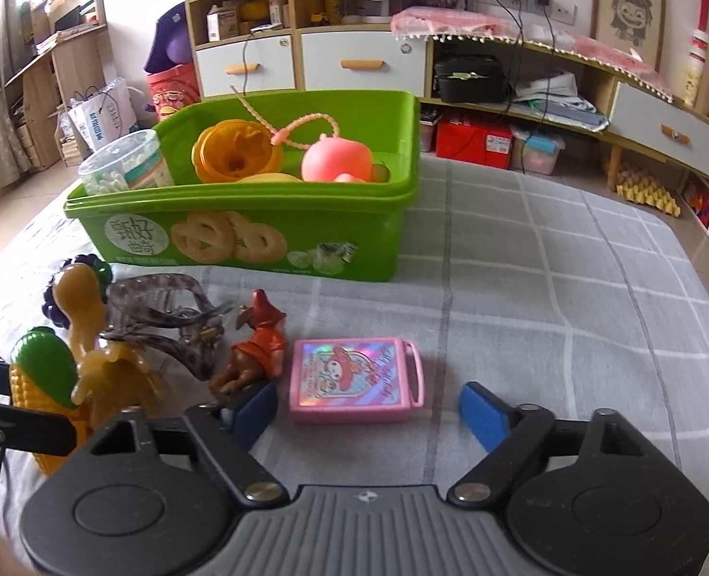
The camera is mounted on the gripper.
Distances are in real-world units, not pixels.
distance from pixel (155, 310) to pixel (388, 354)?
107 millimetres
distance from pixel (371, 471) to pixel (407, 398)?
34 millimetres
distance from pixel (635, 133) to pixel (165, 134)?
1139 millimetres
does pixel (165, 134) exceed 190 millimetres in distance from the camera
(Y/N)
Y
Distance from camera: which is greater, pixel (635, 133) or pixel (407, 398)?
pixel (635, 133)
